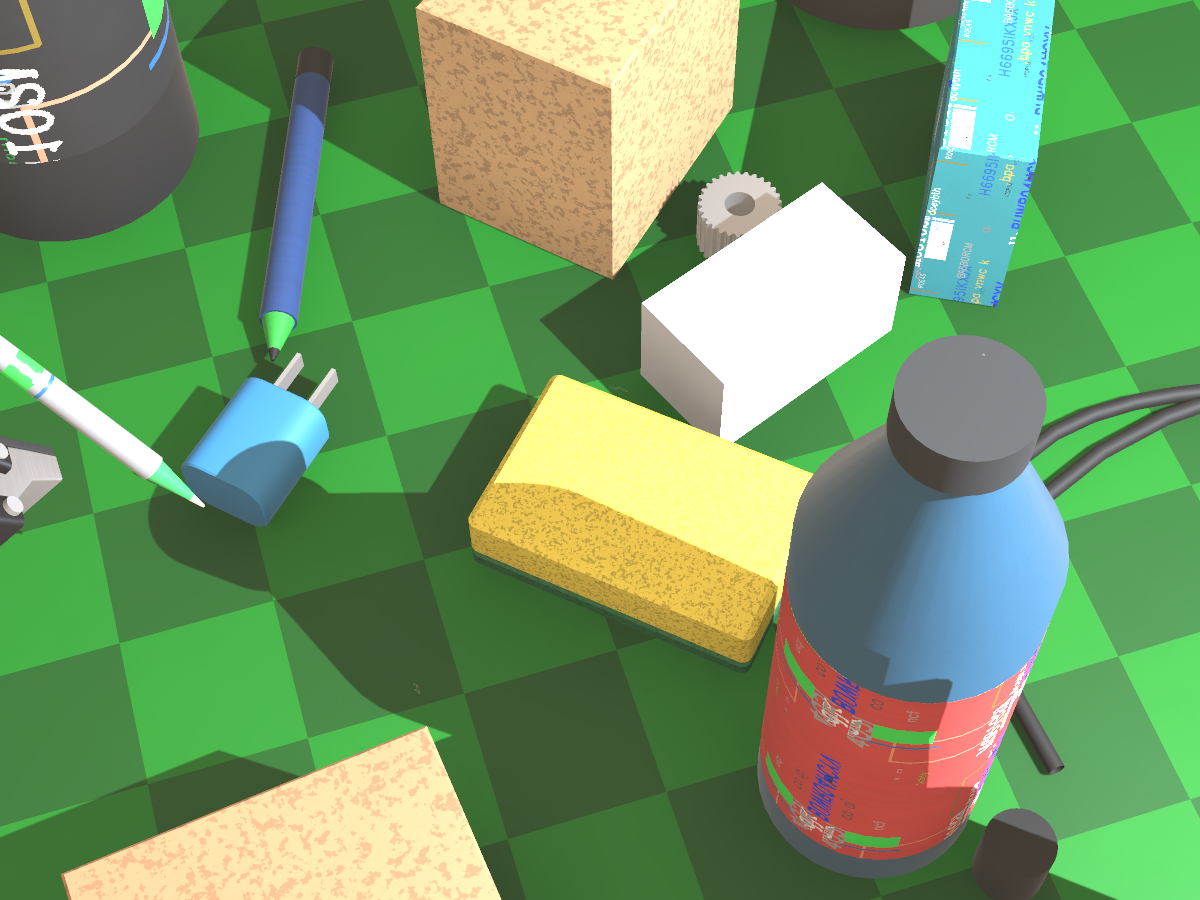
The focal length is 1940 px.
Need depth of the surface at [10, 19] from the camera. I need it in centimeters.
=> 56.4
For the surface at [31, 509] and the cap at pixel [1014, 855], how much farther from the camera is the first? I need it in centimeters.
=> 8.3
The gear at pixel [733, 209] is how far from the camera? I need it in centimeters.
=> 64.2
